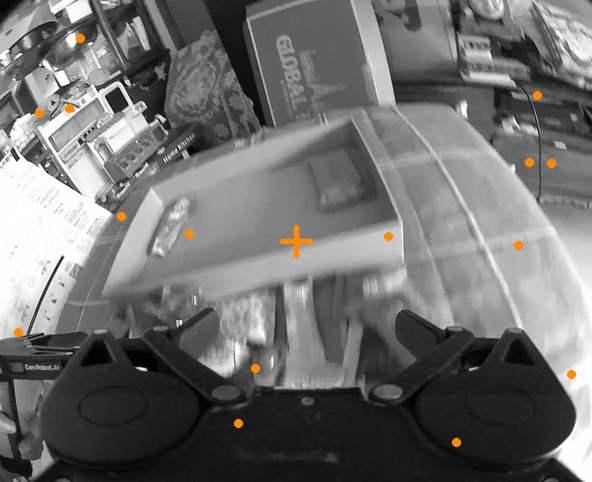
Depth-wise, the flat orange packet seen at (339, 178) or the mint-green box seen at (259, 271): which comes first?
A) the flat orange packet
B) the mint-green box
B

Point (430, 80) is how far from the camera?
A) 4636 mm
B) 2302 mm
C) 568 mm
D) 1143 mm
C

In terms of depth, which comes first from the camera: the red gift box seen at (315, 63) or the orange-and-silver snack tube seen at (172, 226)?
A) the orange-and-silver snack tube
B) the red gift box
A

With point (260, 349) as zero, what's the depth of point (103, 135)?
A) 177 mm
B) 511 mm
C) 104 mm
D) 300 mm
B

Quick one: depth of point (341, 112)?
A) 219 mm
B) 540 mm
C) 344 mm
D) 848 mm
B

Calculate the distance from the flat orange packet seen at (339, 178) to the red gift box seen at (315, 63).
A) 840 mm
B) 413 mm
B

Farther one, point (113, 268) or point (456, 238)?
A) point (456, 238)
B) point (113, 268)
B

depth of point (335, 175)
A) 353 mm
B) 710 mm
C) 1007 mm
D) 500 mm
A

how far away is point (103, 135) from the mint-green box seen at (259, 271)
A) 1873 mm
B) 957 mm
B

